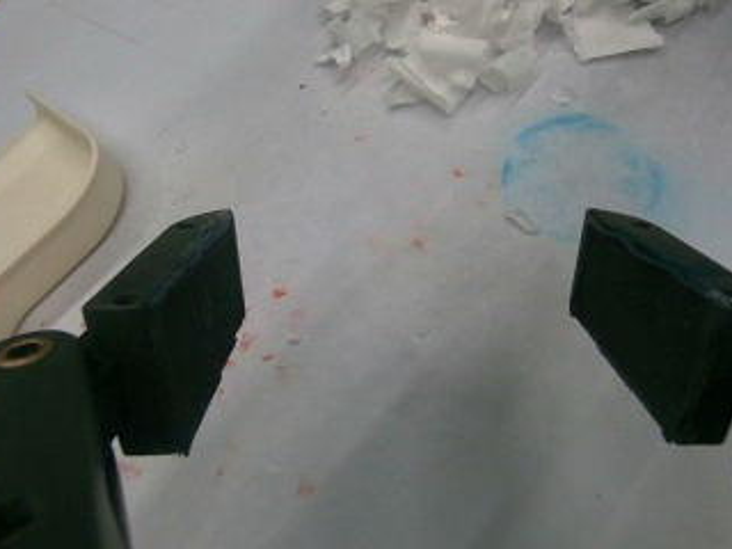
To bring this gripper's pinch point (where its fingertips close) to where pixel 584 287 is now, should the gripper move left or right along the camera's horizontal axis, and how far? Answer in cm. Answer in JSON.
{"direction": "right", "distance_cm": 3.7}

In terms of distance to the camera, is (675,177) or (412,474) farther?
(675,177)

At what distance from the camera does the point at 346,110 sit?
193 mm

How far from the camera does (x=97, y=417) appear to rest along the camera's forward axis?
6.6 centimetres

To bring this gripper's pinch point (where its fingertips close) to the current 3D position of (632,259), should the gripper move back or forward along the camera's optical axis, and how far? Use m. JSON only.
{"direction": "back", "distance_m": 0.022}

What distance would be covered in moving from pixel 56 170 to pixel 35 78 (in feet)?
0.305

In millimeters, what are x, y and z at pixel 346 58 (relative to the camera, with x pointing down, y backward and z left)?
(-89, -205, 8)

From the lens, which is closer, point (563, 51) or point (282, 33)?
point (563, 51)

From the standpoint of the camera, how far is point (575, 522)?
4.18 inches

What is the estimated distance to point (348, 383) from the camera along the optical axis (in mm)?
136

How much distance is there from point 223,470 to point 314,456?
0.085 ft

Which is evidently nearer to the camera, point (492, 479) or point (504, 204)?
point (492, 479)

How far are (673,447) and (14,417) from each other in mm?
123

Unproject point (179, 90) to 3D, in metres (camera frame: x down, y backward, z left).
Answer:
(-0.085, -0.230, 0.085)

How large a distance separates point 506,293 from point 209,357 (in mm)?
81

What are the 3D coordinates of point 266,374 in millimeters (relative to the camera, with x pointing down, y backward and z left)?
(29, -145, 29)

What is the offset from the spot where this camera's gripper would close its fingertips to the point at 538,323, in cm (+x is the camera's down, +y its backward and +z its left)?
(1.8, -2.3, -3.8)

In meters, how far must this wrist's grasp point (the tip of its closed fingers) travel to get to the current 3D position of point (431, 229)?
0.049

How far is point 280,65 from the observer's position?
0.220 metres

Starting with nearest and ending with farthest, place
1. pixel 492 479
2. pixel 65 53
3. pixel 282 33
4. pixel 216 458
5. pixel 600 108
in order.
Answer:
pixel 492 479, pixel 216 458, pixel 600 108, pixel 282 33, pixel 65 53

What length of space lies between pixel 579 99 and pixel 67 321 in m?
0.192

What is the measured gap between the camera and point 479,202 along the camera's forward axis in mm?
155

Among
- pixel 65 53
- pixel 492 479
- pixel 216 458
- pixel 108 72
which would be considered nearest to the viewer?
pixel 492 479

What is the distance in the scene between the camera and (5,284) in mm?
167

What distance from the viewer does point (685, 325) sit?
74 millimetres

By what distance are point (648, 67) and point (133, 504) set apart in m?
0.208

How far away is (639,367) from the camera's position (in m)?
0.086
